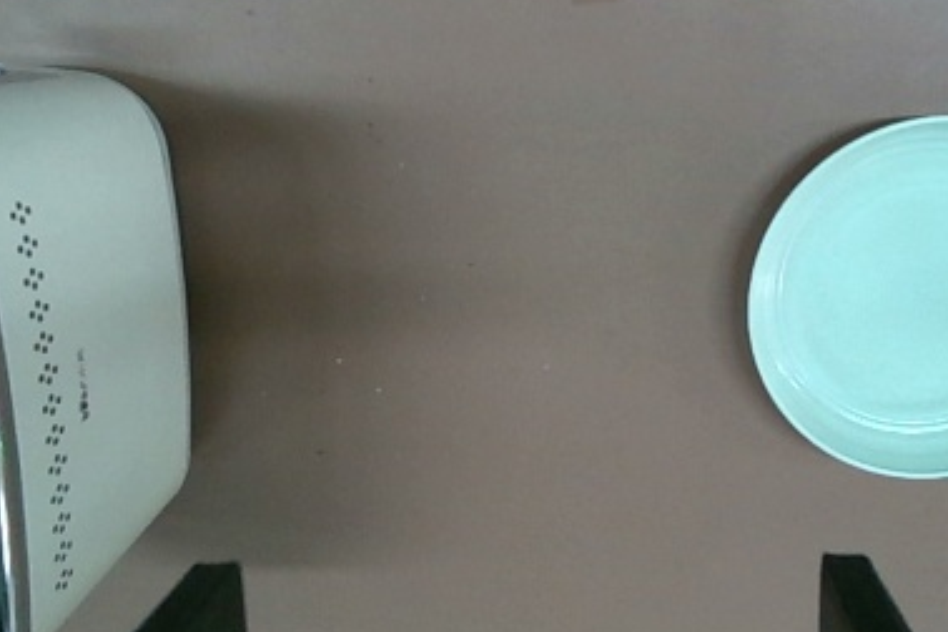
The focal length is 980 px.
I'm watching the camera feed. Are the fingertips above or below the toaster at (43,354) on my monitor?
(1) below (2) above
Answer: (1)
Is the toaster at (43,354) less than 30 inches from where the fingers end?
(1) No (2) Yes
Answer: (2)
